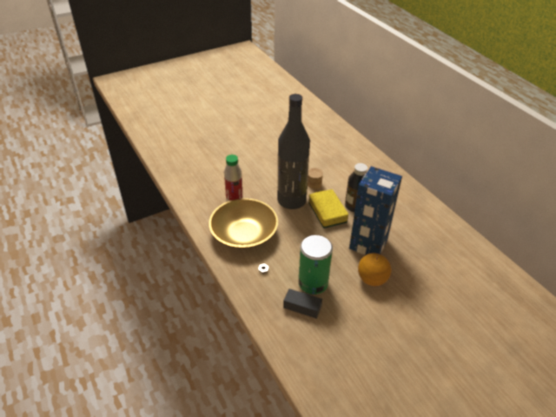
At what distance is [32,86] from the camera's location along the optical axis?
3.10 metres

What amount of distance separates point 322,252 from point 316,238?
0.130 feet

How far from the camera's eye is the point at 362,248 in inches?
45.74

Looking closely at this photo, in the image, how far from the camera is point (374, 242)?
113.3cm

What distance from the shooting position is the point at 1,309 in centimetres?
190.2

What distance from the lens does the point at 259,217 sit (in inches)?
49.04

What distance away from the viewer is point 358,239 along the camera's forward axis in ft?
3.78

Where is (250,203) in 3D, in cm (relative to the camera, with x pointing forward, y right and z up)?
(125.5, -6.8, 1.2)

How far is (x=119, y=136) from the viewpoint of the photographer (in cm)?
195.4

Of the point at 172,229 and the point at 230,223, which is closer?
the point at 230,223

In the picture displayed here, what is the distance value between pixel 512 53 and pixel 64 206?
281.9 centimetres

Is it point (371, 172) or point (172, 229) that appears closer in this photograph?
point (371, 172)

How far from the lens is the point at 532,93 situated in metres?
3.10

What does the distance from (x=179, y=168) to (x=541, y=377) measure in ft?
3.24

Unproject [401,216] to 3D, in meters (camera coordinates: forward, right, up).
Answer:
(1.268, 0.310, -0.021)

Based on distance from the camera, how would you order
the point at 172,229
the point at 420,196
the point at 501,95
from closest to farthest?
the point at 501,95 < the point at 420,196 < the point at 172,229

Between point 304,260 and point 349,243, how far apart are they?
0.19m

